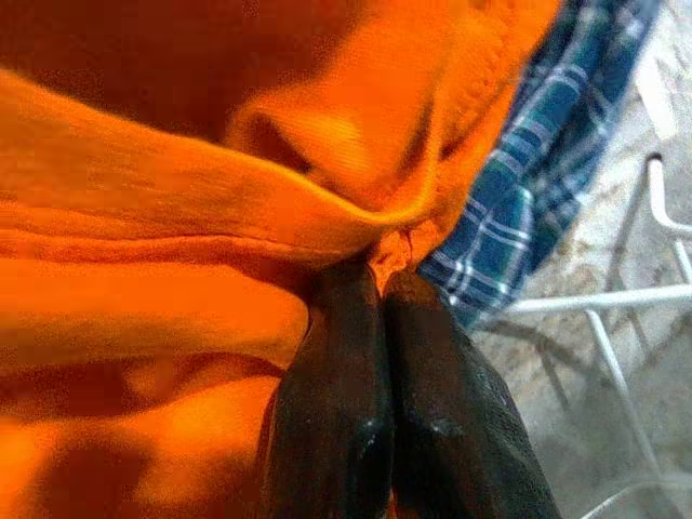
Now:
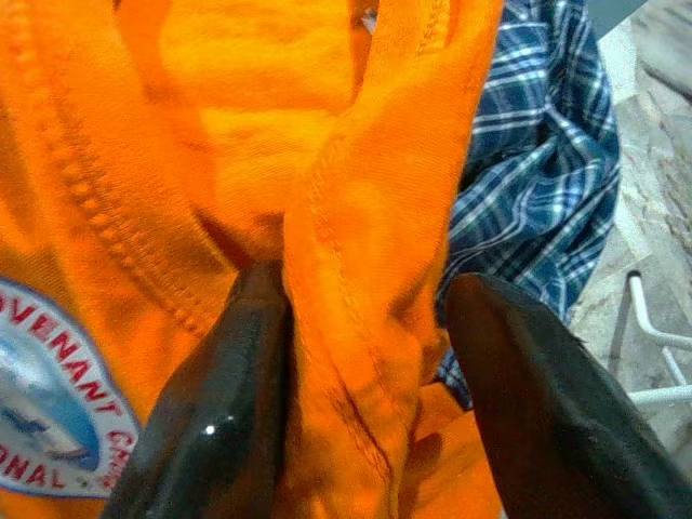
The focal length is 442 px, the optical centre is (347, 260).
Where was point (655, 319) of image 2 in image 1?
[671, 207]
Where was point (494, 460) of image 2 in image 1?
on the gripper
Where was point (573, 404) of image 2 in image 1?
on the gripper
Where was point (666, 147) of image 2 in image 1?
out of view
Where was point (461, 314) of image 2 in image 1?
on the gripper
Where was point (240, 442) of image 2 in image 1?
on the gripper
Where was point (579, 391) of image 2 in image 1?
on the gripper
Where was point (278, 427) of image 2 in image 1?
on the gripper
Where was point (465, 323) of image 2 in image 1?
on the gripper
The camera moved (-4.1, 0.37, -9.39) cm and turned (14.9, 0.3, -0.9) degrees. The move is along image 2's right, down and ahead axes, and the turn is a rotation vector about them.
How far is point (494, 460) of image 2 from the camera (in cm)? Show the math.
Same point in image 1: it moves with the camera, so can't triangulate
Depth ≈ 7.8 cm
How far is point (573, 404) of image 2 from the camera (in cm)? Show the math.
Same point in image 1: it moves with the camera, so can't triangulate
Depth ≈ 5.9 cm
